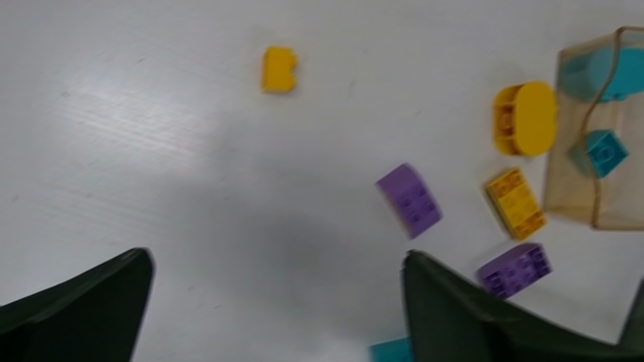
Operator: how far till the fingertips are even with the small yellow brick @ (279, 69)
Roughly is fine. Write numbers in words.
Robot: twenty-one centimetres
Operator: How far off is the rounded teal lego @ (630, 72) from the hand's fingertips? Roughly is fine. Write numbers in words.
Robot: thirty-nine centimetres
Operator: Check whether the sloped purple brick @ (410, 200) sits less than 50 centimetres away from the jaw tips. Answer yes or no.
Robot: yes
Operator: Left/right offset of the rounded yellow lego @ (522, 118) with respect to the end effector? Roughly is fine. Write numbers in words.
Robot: right twenty centimetres
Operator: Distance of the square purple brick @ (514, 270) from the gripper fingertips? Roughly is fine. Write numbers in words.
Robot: thirty-three centimetres
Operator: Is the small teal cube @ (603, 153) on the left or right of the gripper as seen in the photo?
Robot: right
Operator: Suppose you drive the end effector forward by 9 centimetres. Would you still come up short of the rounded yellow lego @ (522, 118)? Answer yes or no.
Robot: yes
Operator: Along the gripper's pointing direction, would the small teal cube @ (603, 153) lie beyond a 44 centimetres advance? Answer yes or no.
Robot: no
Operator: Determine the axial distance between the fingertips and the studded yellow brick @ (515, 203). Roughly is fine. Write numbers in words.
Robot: eighteen centimetres
